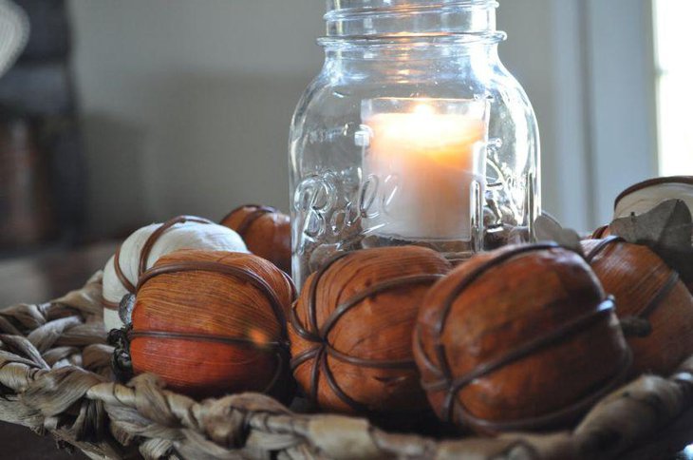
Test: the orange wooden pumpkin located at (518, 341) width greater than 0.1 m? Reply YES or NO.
NO
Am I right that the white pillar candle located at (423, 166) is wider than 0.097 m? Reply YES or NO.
NO
